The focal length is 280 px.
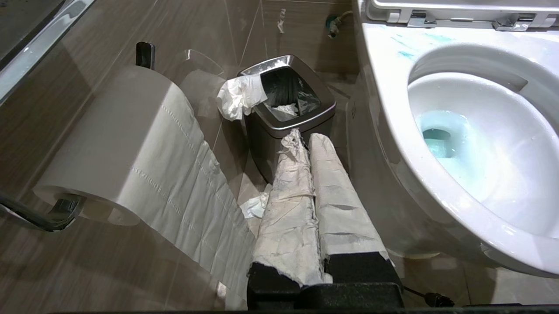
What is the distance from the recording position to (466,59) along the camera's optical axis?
56.1 centimetres

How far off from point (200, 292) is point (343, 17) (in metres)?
0.885

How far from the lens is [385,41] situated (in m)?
0.546

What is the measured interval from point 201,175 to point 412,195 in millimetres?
305

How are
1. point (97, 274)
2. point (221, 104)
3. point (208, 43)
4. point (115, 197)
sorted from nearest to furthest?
point (115, 197), point (97, 274), point (208, 43), point (221, 104)

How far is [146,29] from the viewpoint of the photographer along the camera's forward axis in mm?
322

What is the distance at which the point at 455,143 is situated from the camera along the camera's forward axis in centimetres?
63.2

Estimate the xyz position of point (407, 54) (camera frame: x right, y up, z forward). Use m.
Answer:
(0.240, 0.192, 0.524)

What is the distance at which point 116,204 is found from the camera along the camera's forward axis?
17.3 cm

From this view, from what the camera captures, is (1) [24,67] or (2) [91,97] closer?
(1) [24,67]

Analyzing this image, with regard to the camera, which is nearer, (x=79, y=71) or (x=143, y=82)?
(x=143, y=82)

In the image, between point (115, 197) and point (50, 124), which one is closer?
point (115, 197)

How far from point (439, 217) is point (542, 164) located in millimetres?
278

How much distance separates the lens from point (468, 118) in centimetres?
62.0

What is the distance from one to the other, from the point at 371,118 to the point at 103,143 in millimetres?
465

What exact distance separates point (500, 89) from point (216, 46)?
573mm

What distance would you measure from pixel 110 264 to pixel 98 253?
0.025 m

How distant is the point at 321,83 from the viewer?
660 mm

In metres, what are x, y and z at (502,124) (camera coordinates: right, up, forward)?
(0.456, 0.068, 0.571)

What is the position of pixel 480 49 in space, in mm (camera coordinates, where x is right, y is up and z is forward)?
(389, 208, 541)

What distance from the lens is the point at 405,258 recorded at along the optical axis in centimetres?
71.5

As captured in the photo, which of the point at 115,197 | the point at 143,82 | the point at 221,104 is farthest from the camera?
the point at 221,104

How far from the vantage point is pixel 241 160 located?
2.701ft
